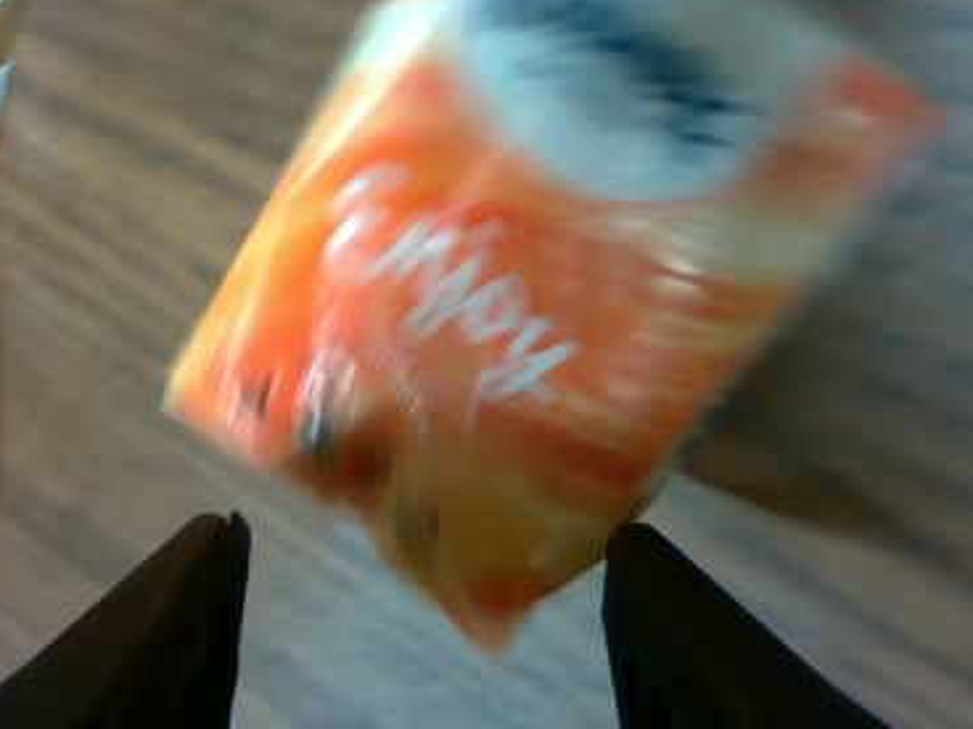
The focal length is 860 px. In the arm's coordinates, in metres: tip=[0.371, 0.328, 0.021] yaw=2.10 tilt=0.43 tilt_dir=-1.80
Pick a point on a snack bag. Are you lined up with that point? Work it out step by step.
Snack bag: at (434, 357)
Spot straight below the gripper: (491, 476)
Error right in the picture ≈ 0.004 m
Error up in the picture ≈ 0.027 m
Picture right, in the arm's axes = (cos(yaw), sin(yaw)) = (cos(2.10), sin(2.10)) = (-0.505, 0.863)
Picture up, in the arm's axes = (-sin(yaw), cos(yaw)) = (-0.863, -0.505)
Move = error right × picture right + error up × picture up = 0.004 × (-0.505, 0.863) + 0.027 × (-0.863, -0.505) = (-0.025, -0.010) m
Target = tip + move = (0.371, 0.328) + (-0.025, -0.010) = (0.346, 0.318) m
Length of the move = √((-0.025)² + (-0.010)²) = 0.027 m
Lined up (within 0.02 m)? 0.027 ≥ 0.02, so no
